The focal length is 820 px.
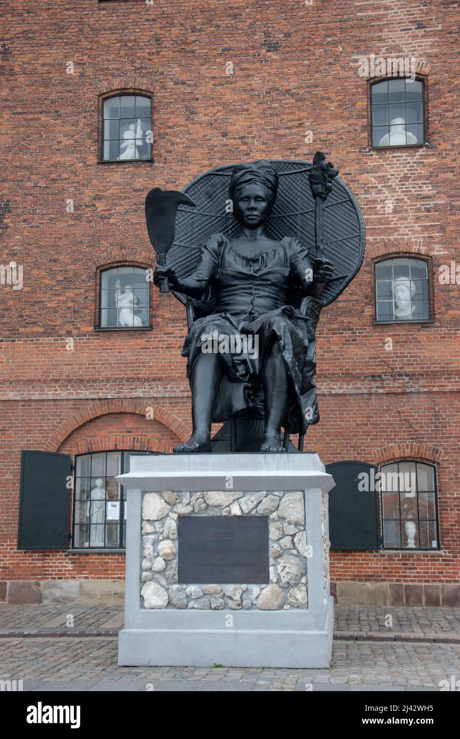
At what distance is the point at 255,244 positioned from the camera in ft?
24.2

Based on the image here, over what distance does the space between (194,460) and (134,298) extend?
26.4 feet

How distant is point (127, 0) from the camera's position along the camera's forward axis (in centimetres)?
1427

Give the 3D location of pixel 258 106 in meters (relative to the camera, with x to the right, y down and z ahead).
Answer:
(0.47, -4.36, 13.64)

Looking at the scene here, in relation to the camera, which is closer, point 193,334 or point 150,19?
point 193,334

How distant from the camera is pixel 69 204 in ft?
45.4

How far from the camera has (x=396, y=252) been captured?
1317 centimetres

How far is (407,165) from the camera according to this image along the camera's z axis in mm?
13328

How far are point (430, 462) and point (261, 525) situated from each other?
7.38 meters

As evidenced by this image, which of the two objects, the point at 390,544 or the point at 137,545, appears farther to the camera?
the point at 390,544

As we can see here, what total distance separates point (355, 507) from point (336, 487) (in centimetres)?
42

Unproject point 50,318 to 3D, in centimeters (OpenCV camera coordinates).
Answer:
(-297, -84, 1359)

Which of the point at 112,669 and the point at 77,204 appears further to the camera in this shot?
the point at 77,204

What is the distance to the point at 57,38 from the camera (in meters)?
14.2

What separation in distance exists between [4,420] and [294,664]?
8.89 metres

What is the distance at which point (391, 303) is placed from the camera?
43.5 feet

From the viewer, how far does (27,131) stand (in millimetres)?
14039

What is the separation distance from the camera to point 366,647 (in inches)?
274

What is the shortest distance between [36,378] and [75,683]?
8619mm

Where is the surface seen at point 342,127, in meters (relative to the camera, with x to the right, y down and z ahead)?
(1.85, -3.97, 13.48)

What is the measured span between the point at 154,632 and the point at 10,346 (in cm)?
861
